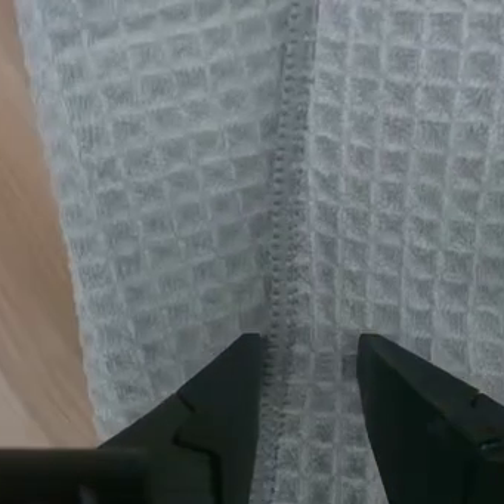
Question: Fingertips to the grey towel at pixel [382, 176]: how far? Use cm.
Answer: 4.2

